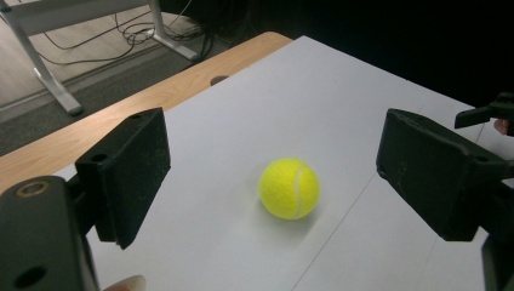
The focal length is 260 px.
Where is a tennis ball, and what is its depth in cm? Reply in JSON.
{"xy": [287, 184], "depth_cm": 26.2}
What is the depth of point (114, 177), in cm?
6.7
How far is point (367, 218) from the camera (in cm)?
30.9
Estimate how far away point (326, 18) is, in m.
1.255
